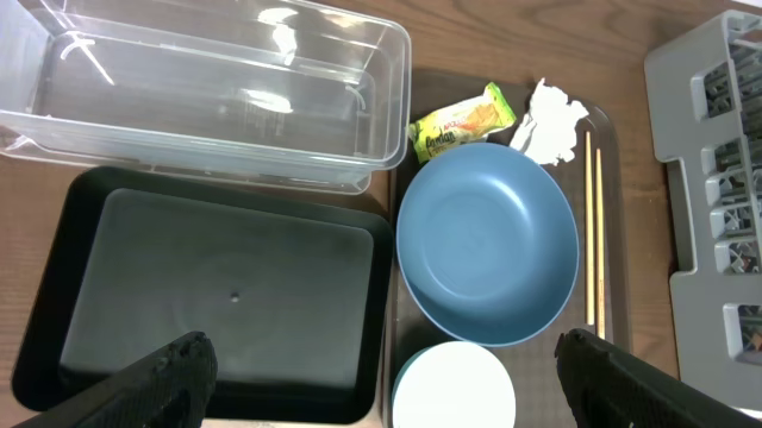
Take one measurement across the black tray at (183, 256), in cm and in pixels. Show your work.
Real size: about 27.7 cm
Edges: (42, 285), (382, 327)
Size in the image = sqrt((382 - 42)^2 + (327 - 285)^2) = 343 px
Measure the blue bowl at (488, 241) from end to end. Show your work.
Real size: about 19.9 cm
Edges: (487, 144), (487, 345)
Size in the image = 345 - 144 = 201 px
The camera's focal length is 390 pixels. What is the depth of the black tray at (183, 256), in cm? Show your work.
Depth = focal length * real size / size in the image = 390 * 27.7 / 343 = 31.5 cm
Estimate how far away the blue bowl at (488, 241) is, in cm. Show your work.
Depth = focal length * real size / size in the image = 390 * 19.9 / 201 = 38.6 cm
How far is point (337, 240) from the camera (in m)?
0.388
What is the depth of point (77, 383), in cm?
31.1
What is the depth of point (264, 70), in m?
0.395
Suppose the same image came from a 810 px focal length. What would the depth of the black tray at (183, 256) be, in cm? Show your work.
Depth = focal length * real size / size in the image = 810 * 27.7 / 343 = 65.4 cm
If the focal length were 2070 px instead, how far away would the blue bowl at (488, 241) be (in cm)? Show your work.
Depth = focal length * real size / size in the image = 2070 * 19.9 / 201 = 204.9 cm
